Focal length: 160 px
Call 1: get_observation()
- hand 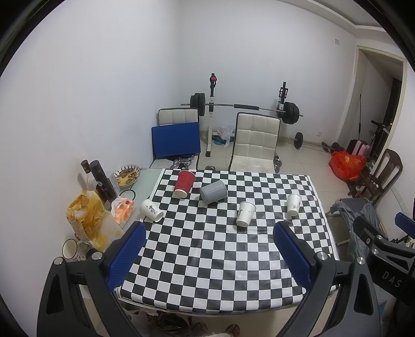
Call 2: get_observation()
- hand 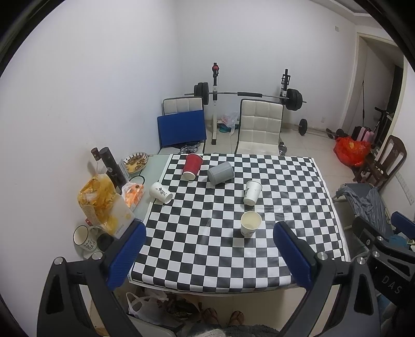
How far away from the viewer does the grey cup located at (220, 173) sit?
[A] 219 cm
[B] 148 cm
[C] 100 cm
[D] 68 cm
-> D
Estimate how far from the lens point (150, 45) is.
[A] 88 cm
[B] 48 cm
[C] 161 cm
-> A
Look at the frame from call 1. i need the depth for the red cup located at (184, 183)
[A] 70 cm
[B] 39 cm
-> A
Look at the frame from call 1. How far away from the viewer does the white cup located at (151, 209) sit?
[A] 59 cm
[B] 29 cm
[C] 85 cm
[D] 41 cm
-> A
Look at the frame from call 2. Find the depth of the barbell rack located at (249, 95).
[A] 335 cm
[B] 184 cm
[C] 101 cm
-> B
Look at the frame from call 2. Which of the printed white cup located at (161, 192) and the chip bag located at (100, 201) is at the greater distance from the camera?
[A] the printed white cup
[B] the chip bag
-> A
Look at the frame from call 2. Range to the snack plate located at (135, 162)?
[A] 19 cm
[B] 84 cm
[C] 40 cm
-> B
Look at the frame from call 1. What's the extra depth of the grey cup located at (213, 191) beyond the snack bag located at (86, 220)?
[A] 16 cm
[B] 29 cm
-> B
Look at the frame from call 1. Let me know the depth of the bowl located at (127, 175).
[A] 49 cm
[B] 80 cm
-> B
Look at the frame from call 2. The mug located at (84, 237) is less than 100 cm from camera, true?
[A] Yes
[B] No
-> A
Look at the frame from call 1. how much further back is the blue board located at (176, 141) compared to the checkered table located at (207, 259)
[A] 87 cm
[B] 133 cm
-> A
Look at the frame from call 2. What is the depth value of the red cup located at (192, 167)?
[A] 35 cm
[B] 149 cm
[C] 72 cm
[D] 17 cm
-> C
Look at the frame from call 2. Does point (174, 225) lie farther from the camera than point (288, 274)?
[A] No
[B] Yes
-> B
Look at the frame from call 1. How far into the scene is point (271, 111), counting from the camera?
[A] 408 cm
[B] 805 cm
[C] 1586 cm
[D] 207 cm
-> D
